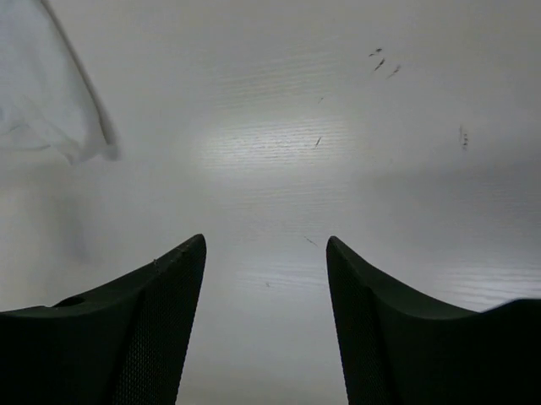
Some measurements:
Distance between the spot at <315, 334> and the spot at <490, 200> please
Use mm. about 210 mm
What's the camera depth reading for the spot at <315, 334>? Use mm. about 346 mm
The spot at <9, 99> is how far from the camera? Use mm. about 441 mm
how far past the spot at <368, 283> is the spot at <136, 178>, depth-wise
Use mm. about 304 mm
What's the depth to the spot at <46, 191>? Use mm. about 461 mm
Judge whether the spot at <490, 200> lies more than 410 mm away from the camera. no
please estimate depth for the spot at <256, 226>
Use mm. about 347 mm
Taking depth into account, what's the distance between the spot at <46, 191> and the spot at <368, 283>? Use mm. about 512 mm
